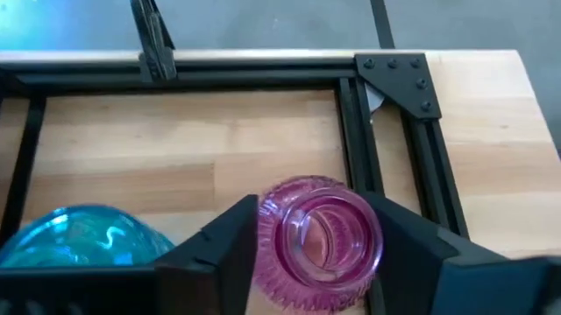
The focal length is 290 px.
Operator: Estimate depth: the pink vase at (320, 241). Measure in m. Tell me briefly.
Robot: It's 0.087 m away.
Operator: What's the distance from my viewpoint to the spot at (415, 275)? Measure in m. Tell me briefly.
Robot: It's 0.070 m away.
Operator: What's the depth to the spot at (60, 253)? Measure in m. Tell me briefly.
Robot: That's 0.116 m.
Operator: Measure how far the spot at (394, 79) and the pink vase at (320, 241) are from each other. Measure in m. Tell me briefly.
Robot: ~0.178 m
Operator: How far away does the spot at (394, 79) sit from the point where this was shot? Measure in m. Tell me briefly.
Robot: Maybe 0.224 m.
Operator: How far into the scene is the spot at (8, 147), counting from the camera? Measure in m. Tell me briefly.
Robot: Somewhere near 0.205 m.
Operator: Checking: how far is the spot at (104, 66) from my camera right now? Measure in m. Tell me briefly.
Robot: I'd say 0.216 m.
